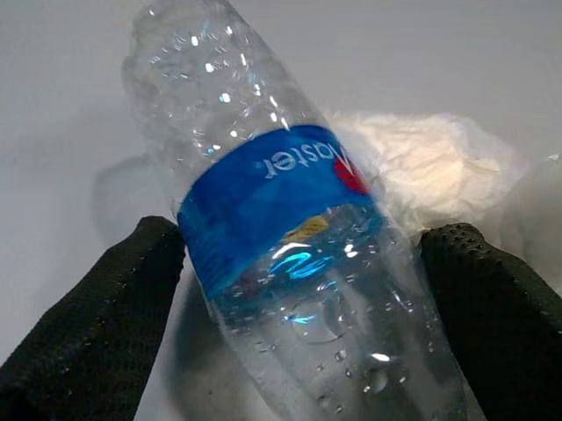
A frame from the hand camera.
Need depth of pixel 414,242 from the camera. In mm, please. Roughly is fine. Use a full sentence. The camera sees pixel 414,242 at a depth of 95 millimetres.
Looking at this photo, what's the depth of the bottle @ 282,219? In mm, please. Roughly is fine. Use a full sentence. From the lens, the bottle @ 282,219 is about 76 millimetres away.
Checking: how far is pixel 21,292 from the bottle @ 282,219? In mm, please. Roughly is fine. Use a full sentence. The distance separating pixel 21,292 and the bottle @ 282,219 is roughly 89 millimetres.
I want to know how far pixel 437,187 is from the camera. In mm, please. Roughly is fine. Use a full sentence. Pixel 437,187 is at a depth of 103 millimetres.
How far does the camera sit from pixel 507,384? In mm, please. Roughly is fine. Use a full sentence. Pixel 507,384 sits 65 millimetres from the camera.
